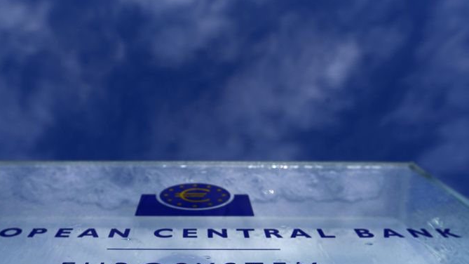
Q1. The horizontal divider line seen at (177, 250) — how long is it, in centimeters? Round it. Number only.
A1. 35

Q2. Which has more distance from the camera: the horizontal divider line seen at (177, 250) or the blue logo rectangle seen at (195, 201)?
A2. blue logo rectangle

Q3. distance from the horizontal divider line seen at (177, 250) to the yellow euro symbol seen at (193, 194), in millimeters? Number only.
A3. 324

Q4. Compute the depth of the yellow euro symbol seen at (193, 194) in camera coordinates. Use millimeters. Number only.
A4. 1828

